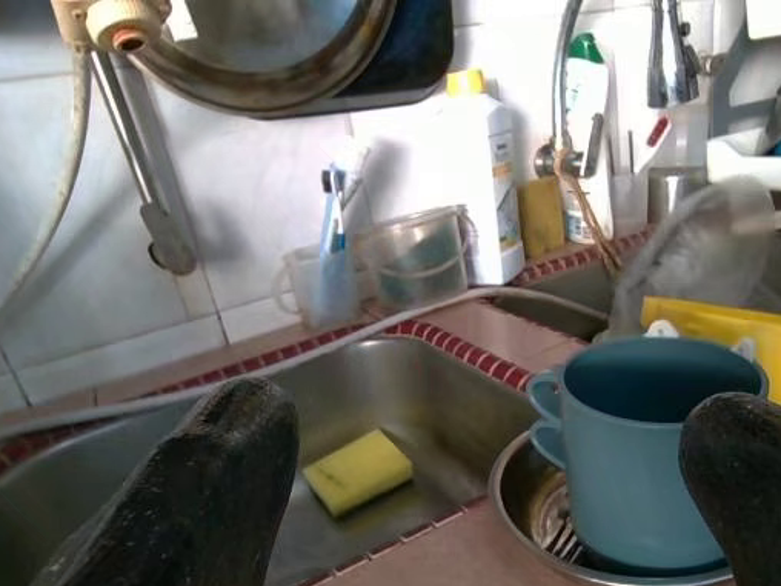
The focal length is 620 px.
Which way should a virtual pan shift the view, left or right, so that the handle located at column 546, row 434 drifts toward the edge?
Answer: Left.
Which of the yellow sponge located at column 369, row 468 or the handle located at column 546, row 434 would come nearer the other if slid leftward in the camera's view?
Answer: The handle.
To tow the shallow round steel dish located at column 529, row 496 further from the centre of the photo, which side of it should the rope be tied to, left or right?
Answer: Right.
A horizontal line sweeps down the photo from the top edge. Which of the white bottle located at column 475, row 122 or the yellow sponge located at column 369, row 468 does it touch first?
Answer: The white bottle.
